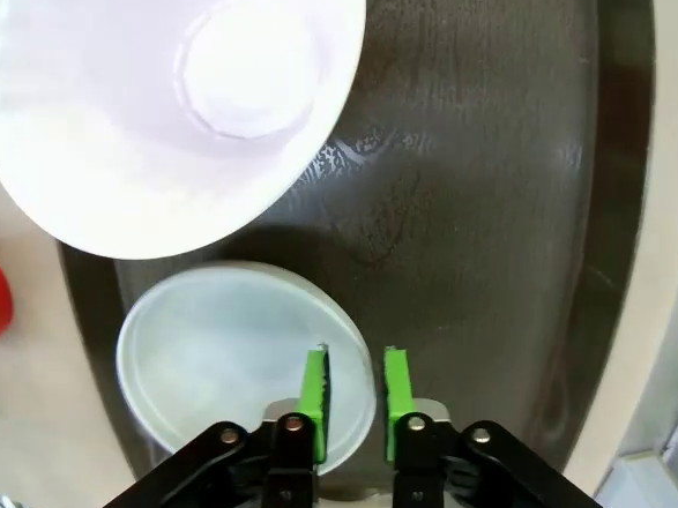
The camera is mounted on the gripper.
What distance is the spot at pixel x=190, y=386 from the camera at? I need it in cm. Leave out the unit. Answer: 18.5
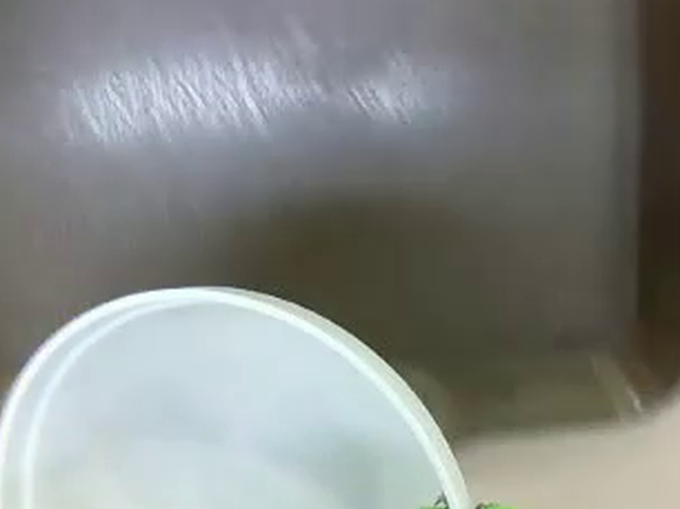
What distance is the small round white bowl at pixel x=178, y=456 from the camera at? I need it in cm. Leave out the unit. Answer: 17.8
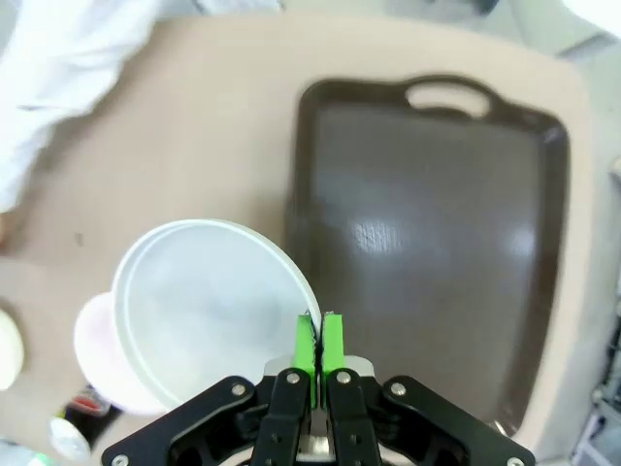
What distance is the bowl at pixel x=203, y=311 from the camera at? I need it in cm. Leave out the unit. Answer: 18.0
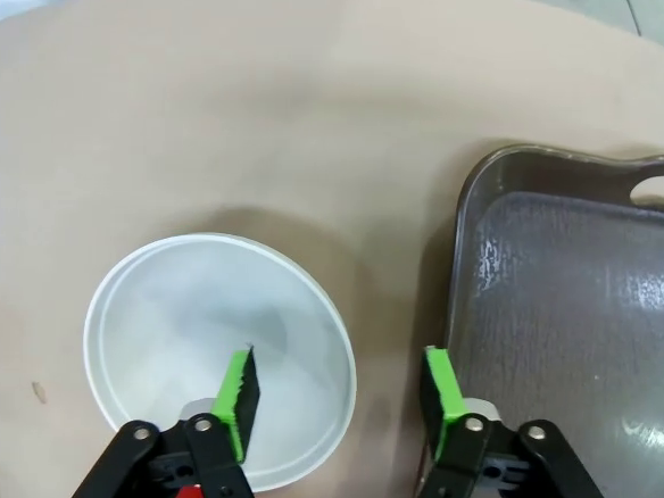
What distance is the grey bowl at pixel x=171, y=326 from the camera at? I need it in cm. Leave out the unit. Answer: 18.1
